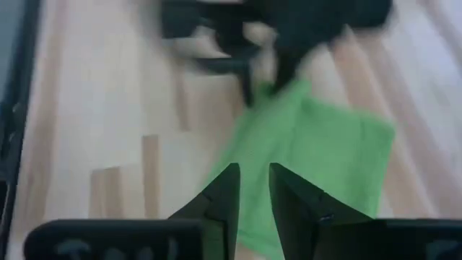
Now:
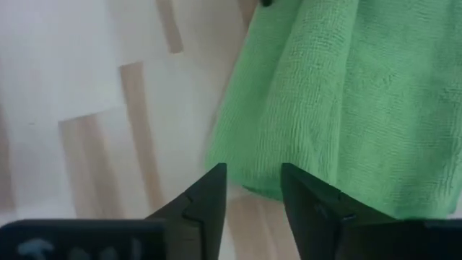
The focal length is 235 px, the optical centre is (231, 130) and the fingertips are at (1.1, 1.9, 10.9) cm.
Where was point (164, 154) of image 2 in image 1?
[165, 199]
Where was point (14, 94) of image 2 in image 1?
[63, 147]
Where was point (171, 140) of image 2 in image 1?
[172, 190]
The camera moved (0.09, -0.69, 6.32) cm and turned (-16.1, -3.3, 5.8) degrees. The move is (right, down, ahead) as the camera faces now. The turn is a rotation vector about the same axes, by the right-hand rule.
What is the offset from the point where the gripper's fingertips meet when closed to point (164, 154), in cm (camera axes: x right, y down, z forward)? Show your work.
In image 1: (165, 199)
Lens distortion: small
Corrected for the turn = (165, 199) rotated by (16.1, 3.3, -5.8) degrees = (186, 136)
Shift in x = 186 − 164 = 22 px
Pixels from centre = 186 − 231 = -45 px
Depth = (focal length × move right − pixels from centre × move ahead) ÷ shift = (235 × 0.09 − (-45) × 6.32) ÷ 22 = (21.15 − (-284.4)) ÷ 22 = 305.55 ÷ 22 = 13.9 cm
Right of the camera = (x − centre x) × depth ÷ focal length = (164 − 231) × 13.9 ÷ 235 = -4.0 cm
Down from the camera = (y − centre y) × depth ÷ focal length = (154 − 130) × 13.9 ÷ 235 = 1.4 cm
From the fingertips = (right, down, depth) − fingertips = (-4.0, 1.4, 13.9) − (1.1, 1.9, 10.9) = (-5.1, -0.5, 3.0) cm
Between the fingers? no
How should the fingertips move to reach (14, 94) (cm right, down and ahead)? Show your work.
In image 1: (63, 147)
Lens distortion: small
Corrected for the turn = (63, 147) rotated by (16.1, 3.3, -5.8) degrees = (80, 97)
Shift in x = 80 − 14 = 66 px
Pixels from centre = 80 − 231 = -151 px
Depth = (focal length × move right − pixels from centre × move ahead) ÷ shift = (235 × 0.09 − (-151) × 6.32) ÷ 66 = (21.15 − (-954.32)) ÷ 66 = 975.47 ÷ 66 = 14.8 cm
Right of the camera ≈ -13.9 cm
Down from the camera ≈ -2.3 cm
From the fingertips = (right, down, depth) − fingertips = (-13.9, -2.3, 14.8) − (1.1, 1.9, 10.9) = (-15.0, -4.2, 3.9) cm
Between the fingers? no
